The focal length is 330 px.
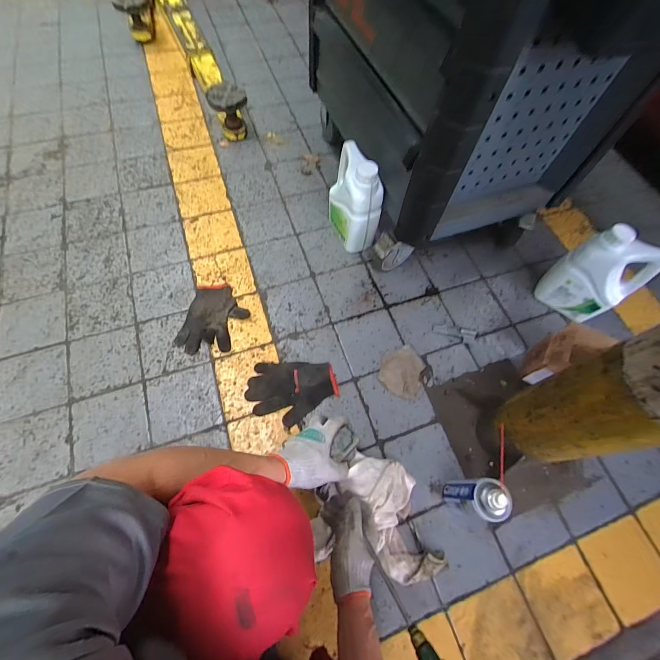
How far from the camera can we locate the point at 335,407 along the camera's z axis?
74.7cm

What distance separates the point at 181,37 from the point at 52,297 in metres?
1.099

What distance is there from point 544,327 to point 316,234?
676 millimetres

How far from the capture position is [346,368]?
79.4 centimetres

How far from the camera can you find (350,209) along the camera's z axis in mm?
807

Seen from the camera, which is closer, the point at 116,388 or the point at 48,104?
the point at 116,388

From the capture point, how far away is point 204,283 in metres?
0.860

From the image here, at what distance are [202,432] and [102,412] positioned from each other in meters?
0.221

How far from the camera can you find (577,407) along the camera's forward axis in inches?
18.06

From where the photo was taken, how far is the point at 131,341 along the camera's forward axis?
2.557ft

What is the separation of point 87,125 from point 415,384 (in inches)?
53.08

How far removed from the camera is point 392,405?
75.6 centimetres

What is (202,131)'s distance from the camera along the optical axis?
1.131 meters

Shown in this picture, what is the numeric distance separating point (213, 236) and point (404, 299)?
0.569 meters

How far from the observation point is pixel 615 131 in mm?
663

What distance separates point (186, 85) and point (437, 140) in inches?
46.32

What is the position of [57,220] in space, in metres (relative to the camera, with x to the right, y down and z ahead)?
(-0.768, -0.309, 0.919)

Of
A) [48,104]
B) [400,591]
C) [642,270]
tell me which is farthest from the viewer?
[48,104]

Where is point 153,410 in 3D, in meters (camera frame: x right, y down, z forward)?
(-0.388, 0.177, 0.716)

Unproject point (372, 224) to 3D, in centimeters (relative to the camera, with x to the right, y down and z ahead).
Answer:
(11.1, -27.6, 85.6)

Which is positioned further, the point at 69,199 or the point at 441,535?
the point at 69,199

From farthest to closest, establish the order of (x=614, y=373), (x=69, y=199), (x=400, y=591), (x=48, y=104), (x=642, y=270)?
(x=48, y=104)
(x=69, y=199)
(x=642, y=270)
(x=400, y=591)
(x=614, y=373)

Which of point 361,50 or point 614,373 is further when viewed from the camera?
point 361,50
